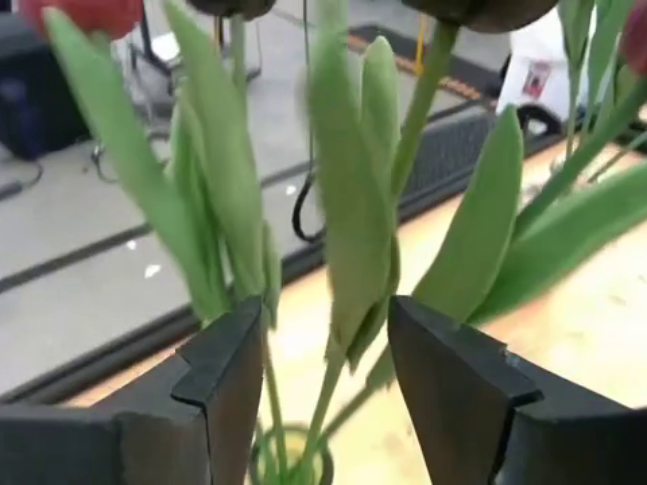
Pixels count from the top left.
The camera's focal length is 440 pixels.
The z-distance from the camera to the surface at (419,411) is 0.09 meters.
Between the surface at (463,174) and the surface at (33,268), the one that comes first in depth is the surface at (463,174).
The surface at (144,94) lies at roughly 2.48 meters from the camera.
The surface at (282,72) is more remote from the camera than the surface at (440,434) by 2.83 meters.
Measured from the camera, the surface at (86,239) is 1.64 meters away.
A string stretched from the surface at (440,434) to the surface at (86,239) would measure 1.82 meters.
In the real scene, the surface at (144,94) and the surface at (463,174) are separated by 2.41 meters, point to point.
